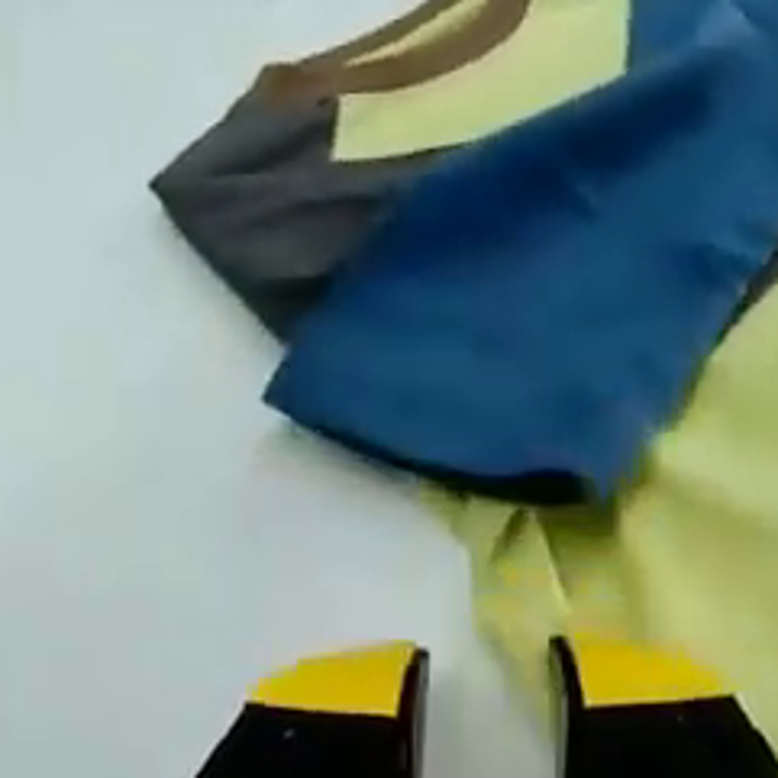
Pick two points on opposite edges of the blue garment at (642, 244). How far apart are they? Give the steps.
Physical span ≈ 8.8 cm
Edges: (471, 143), (740, 302)
Apparent span = sqrt((740 - 471)^2 + (302 - 143)^2) = 312 px
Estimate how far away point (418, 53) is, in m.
0.264
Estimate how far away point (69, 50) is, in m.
0.341
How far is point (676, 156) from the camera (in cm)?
21.1
